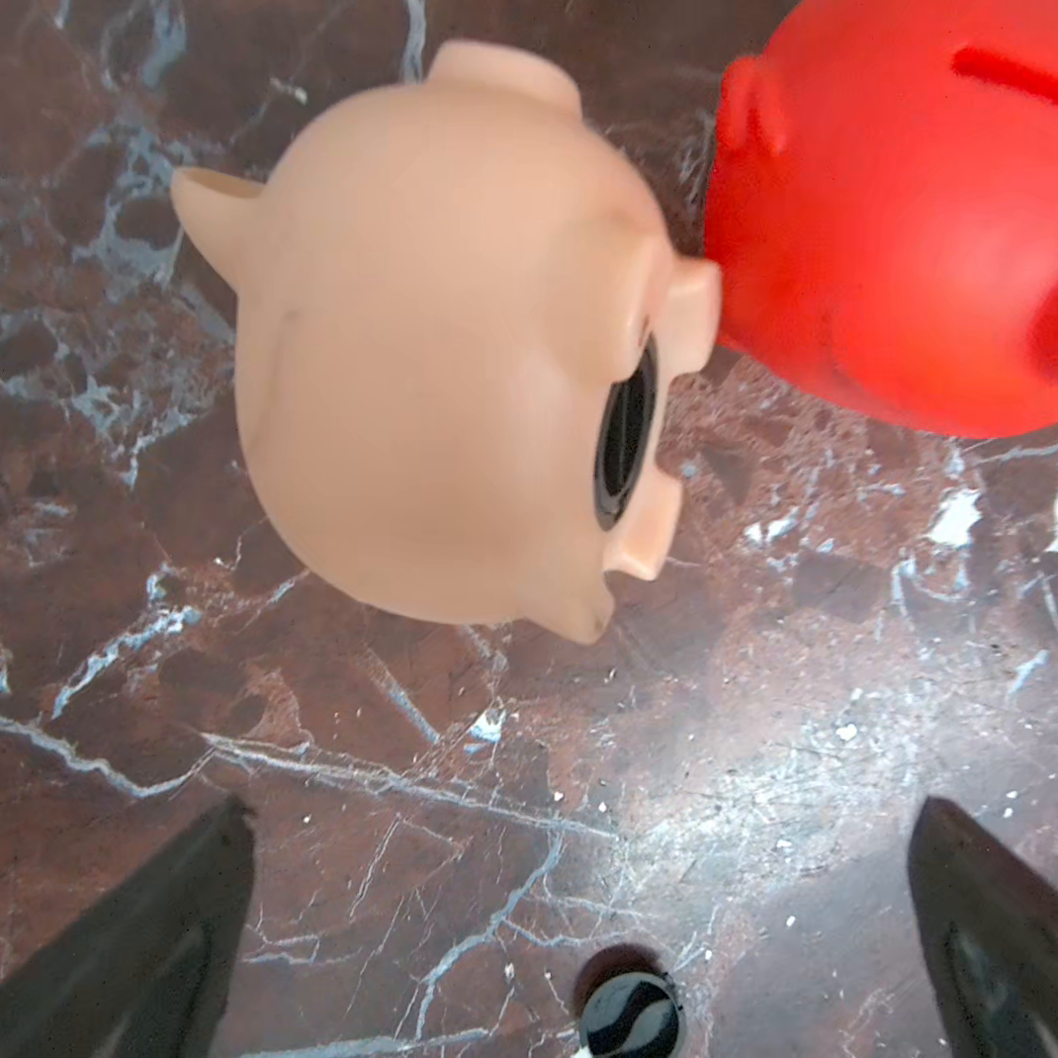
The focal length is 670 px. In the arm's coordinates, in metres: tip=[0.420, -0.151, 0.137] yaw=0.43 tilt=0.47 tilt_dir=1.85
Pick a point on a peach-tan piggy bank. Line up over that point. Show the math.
Peach-tan piggy bank: at (477, 309)
Going straight down, the gripper lands at: (547, 620)
Error right in the picture ≈ -0.015 m
Error up in the picture ≈ 0.075 m
Picture right, in the arm's axes = (cos(yaw), sin(yaw)) = (cos(0.43), sin(0.43)) = (0.909, 0.417)
Picture up, in the arm's axes = (-sin(yaw), cos(yaw)) = (-0.417, 0.909)
Move = error right × picture right + error up × picture up = -0.015 × (0.909, 0.417) + 0.075 × (-0.417, 0.909) = (-0.045, 0.062) m
New position = tip + move = (0.420, -0.151) + (-0.045, 0.062) = (0.375, -0.089) m
Distance to move = √((-0.045)² + 0.062²) = 0.077 m
Already lined up (within 0.02 m)? 0.077 ≥ 0.02, so no
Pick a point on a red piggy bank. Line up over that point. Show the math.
Red piggy bank: at (991, 121)
Going straight down, the gripper lands at: (547, 620)
Error right in the picture ≈ 0.080 m
Error up in the picture ≈ 0.109 m
Picture right, in the arm's axes = (cos(yaw), sin(yaw)) = (cos(0.43), sin(0.43)) = (0.909, 0.417)
Picture up, in the arm's axes = (-sin(yaw), cos(yaw)) = (-0.417, 0.909)
Move = error right × picture right + error up × picture up = 0.080 × (0.909, 0.417) + 0.109 × (-0.417, 0.909) = (0.027, 0.132) m
New position = tip + move = (0.420, -0.151) + (0.027, 0.132) = (0.447, -0.019) m
Distance to move = √(0.027² + 0.132²) = 0.135 m
Already lined up (within 0.02 m)? 0.135 ≥ 0.02, so no
